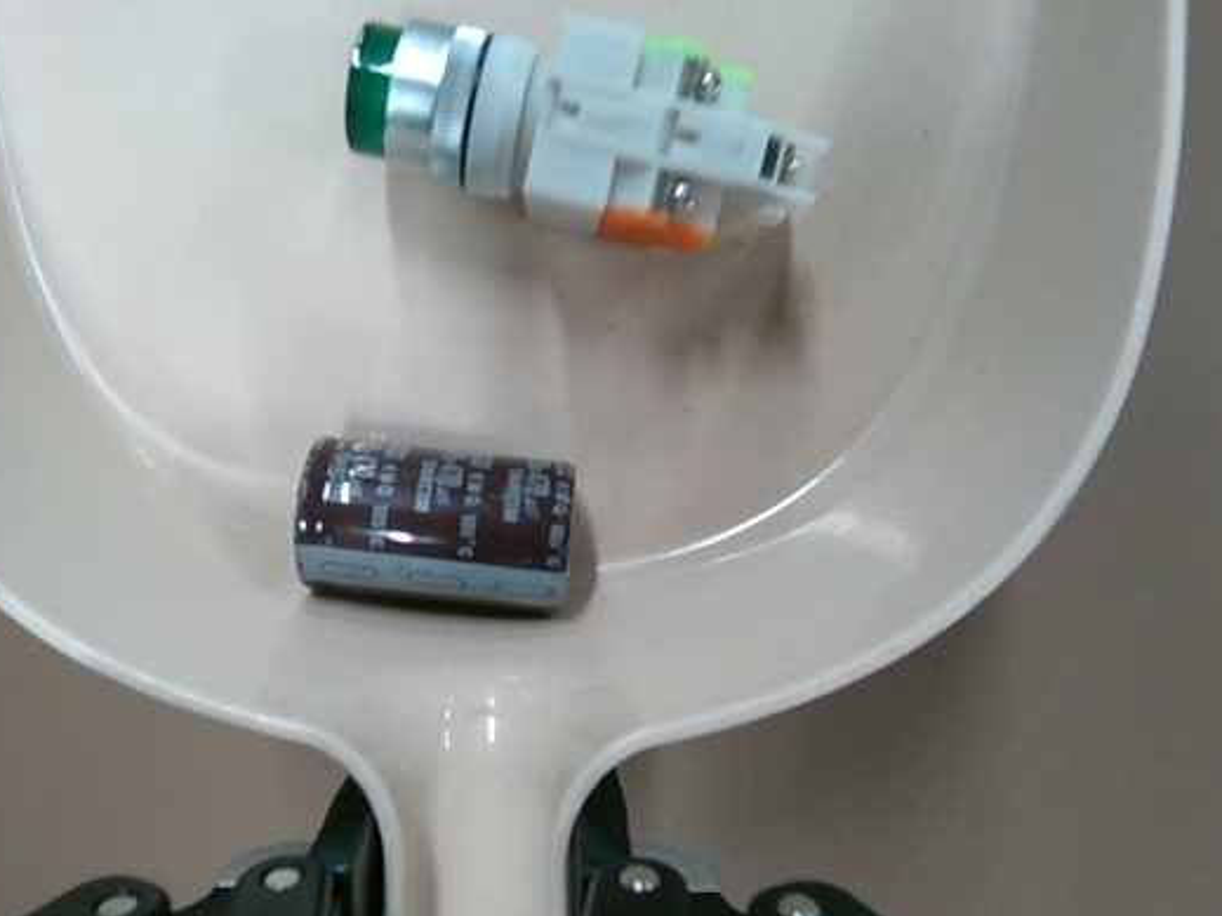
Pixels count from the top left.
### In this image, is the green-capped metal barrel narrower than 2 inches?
yes

